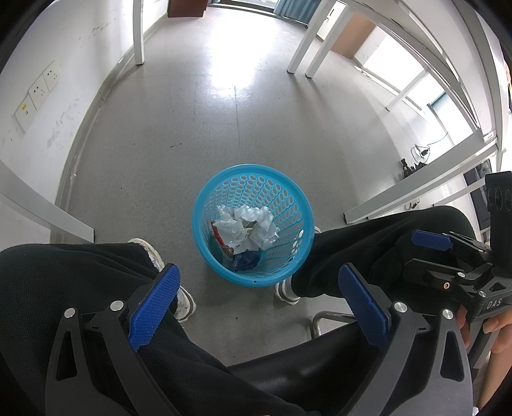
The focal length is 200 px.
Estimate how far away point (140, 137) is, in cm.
65.4
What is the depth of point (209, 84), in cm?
85.9
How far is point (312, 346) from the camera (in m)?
0.22
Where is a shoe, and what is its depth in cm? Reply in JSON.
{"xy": [187, 307], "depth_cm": 47.7}
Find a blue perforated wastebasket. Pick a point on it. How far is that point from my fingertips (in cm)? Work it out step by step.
Where the fingertips would meet: at (258, 264), depth ≈ 13.1 cm
Blue perforated wastebasket: at (255, 185), depth ≈ 51.2 cm
Ahead = object depth - fingertip depth = 51.2 - 13.1 = 38.1 cm
Right of the fingertips ≈ -0.9 cm
Down from the fingertips ≈ -10.5 cm
Total distance = √(ahead² + right² + down²) = √(38.1² + (-0.9)² + (-10.5)²) = 39.5 cm
